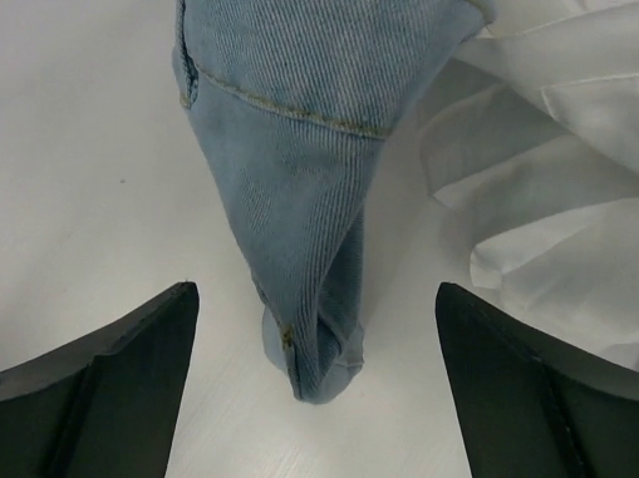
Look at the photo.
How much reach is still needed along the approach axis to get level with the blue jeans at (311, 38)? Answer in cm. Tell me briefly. The gripper's remaining advance to be level with the blue jeans at (311, 38) is 3.0 cm.
